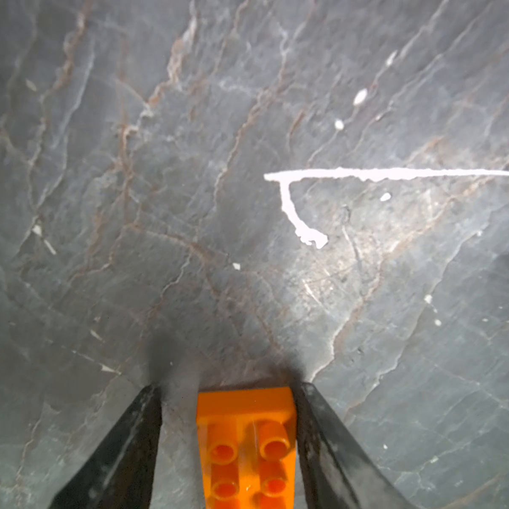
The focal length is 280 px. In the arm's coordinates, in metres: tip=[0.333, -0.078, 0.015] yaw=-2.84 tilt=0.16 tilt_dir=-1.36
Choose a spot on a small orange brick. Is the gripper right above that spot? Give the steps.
Small orange brick: pixel (246, 445)
Going straight down, the gripper lands at: (227, 404)
Offset right in the image ≈ 0.005 m
Offset up in the image ≈ -0.006 m
Image right, in the arm's axes = (cos(yaw), sin(yaw)) = (cos(-2.84), sin(-2.84)) = (-0.955, -0.297)
Image up, in the arm's axes = (-sin(yaw), cos(yaw)) = (0.297, -0.955)
Move = offset right × image right + offset up × image up = 0.005 × (-0.955, -0.297) + (-0.006) × (0.297, -0.955) = (-0.007, 0.004) m
Goal = tip + move = (0.333, -0.078) + (-0.007, 0.004) = (0.326, -0.074) m
Distance to move = √((-0.007)² + 0.004²) = 0.008 m
Lined up (within 0.02 m)? 0.008 < 0.02, so yes
